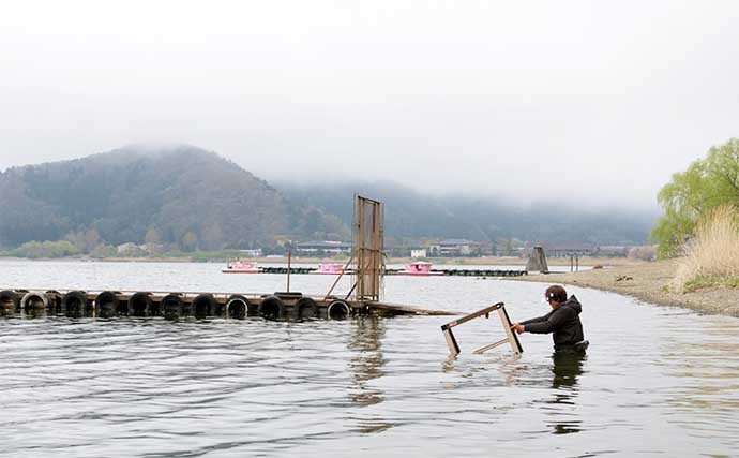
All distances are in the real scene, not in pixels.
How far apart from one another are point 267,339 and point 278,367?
895 centimetres

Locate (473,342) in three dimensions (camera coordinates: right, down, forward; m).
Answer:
(3.59, 3.90, 29.89)

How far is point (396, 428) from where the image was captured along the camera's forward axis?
13.7 metres

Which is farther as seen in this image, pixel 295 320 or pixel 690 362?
pixel 295 320

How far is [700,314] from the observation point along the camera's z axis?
4066 cm

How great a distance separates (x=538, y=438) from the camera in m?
12.9

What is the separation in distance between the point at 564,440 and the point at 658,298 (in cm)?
4659

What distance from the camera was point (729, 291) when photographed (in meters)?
47.8

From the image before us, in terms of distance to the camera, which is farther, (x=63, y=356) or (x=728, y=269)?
(x=728, y=269)

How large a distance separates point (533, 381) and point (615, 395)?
89.3 inches

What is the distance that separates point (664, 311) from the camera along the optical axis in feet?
148

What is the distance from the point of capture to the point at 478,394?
17.3 meters

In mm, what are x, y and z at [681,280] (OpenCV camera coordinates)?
(20585, 3390, 57344)

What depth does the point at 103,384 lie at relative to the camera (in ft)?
62.4

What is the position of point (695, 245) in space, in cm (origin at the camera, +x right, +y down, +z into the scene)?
(2108, 104, 5622)

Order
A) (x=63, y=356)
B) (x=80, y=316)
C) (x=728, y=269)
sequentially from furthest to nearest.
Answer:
(x=728, y=269)
(x=80, y=316)
(x=63, y=356)

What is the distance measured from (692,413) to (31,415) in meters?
11.4

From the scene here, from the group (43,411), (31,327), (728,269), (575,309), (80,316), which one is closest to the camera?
(43,411)

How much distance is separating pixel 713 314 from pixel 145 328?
25.6 m

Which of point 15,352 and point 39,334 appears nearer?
point 15,352

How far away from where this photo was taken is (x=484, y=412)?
49.7 ft

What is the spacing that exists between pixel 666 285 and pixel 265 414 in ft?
171

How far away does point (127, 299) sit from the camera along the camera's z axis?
156 ft
